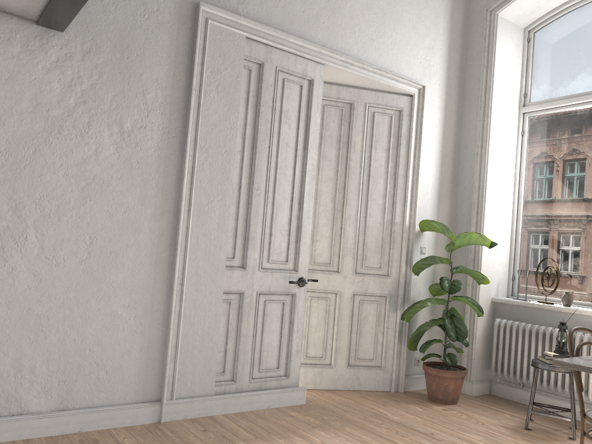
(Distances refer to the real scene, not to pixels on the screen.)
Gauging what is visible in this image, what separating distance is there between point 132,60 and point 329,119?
199 centimetres

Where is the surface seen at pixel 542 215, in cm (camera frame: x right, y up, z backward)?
(242, 6, -519)

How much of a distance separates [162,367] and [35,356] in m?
0.82

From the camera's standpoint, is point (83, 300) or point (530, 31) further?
point (530, 31)

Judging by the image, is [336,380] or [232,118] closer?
[232,118]

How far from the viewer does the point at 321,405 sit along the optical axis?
169 inches

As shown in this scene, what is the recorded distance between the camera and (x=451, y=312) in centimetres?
490

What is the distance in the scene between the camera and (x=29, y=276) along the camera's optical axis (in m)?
3.13

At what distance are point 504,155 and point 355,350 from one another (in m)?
2.46

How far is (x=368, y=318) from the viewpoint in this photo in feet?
16.2

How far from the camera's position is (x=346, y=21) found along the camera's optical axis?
4.57 meters

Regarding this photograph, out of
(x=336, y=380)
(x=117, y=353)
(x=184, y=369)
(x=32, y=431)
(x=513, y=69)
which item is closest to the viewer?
(x=32, y=431)

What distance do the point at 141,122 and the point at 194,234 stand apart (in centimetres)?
84

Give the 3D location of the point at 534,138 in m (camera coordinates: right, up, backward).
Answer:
(2.40, 0.84, -5.34)

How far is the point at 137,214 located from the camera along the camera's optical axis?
3504 millimetres

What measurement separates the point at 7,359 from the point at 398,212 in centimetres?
341

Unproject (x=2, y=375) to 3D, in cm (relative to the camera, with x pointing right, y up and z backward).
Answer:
(-170, -89, -304)

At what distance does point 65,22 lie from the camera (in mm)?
3079

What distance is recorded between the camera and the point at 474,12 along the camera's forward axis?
5479mm

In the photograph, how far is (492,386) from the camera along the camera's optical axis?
5157 mm

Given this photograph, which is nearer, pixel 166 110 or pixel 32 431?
pixel 32 431

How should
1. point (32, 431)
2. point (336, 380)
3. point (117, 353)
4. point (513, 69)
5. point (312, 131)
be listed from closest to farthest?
point (32, 431) → point (117, 353) → point (312, 131) → point (336, 380) → point (513, 69)

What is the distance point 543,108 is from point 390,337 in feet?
8.94
